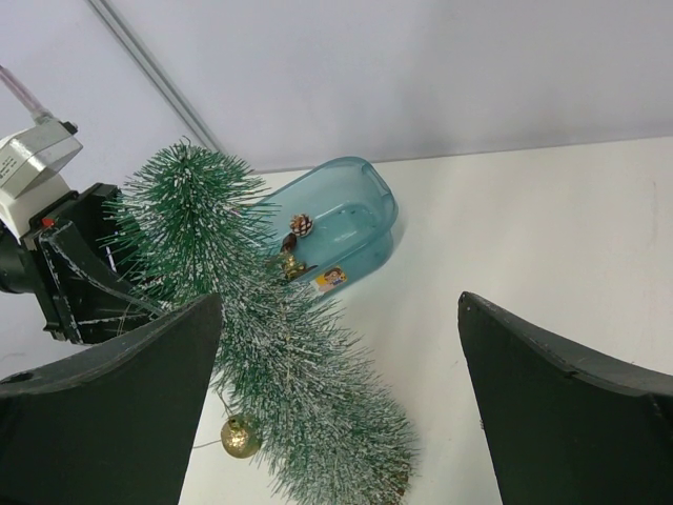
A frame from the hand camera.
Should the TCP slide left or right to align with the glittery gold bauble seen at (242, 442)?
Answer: left
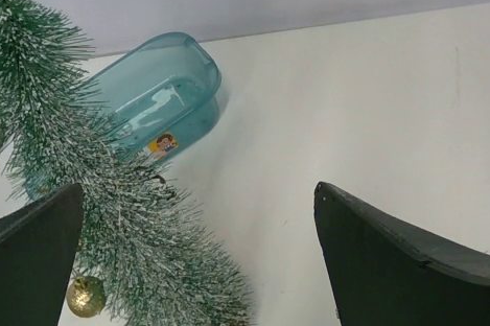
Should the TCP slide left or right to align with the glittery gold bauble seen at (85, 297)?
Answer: left
